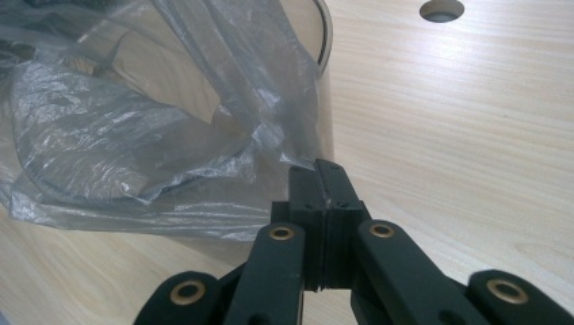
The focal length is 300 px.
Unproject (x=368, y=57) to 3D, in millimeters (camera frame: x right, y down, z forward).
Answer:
(97, -124, 346)

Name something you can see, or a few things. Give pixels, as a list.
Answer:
- transparent round container (324, 81)

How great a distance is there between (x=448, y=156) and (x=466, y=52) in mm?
138

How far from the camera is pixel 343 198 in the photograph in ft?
0.27

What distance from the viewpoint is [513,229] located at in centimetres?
21.7

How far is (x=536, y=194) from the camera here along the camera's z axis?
226mm

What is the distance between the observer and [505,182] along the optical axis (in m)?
0.24

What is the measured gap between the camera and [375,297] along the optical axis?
6.5 centimetres

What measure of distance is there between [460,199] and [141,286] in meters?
0.28

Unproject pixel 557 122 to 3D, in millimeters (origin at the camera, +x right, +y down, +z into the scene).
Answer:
(234, -34, 252)

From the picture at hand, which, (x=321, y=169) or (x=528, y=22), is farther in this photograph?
(x=528, y=22)

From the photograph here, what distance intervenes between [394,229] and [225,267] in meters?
0.21

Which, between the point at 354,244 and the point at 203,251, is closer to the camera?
the point at 354,244

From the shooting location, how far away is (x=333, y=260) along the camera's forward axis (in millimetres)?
80

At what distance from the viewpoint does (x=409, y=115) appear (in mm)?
290

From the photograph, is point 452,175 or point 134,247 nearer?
point 452,175

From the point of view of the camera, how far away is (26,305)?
0.28m

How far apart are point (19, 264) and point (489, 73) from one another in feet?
1.70
